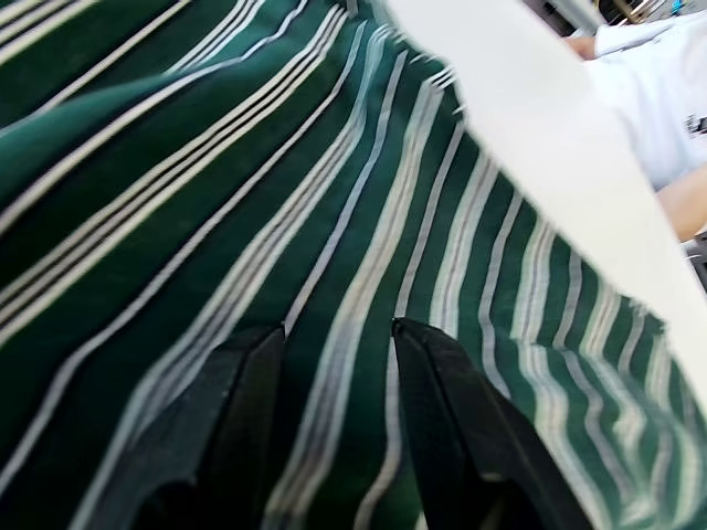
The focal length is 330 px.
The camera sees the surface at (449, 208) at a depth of 0.174 m.
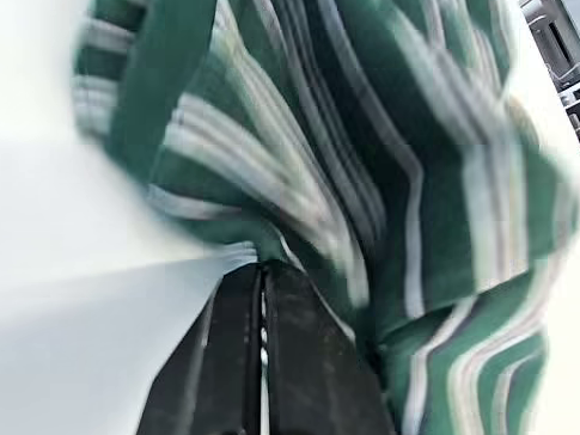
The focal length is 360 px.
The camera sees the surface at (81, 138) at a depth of 0.095 m.
